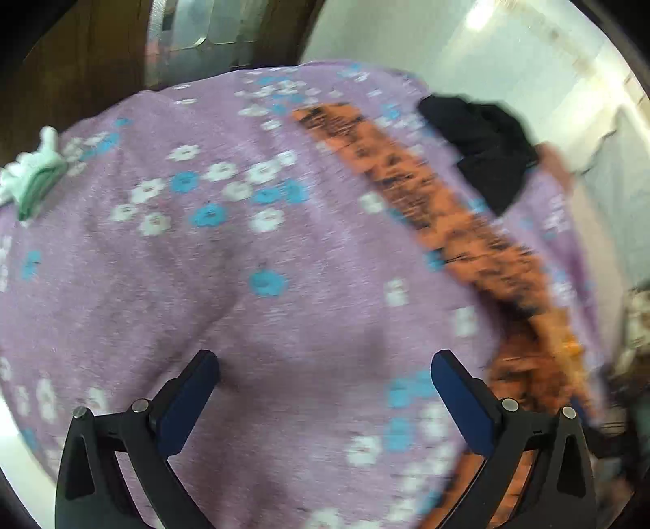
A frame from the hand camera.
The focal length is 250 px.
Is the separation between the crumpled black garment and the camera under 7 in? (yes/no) No
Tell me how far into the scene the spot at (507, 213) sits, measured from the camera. I'd say 13.0 in.
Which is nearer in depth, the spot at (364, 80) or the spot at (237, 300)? The spot at (237, 300) is nearer the lens.
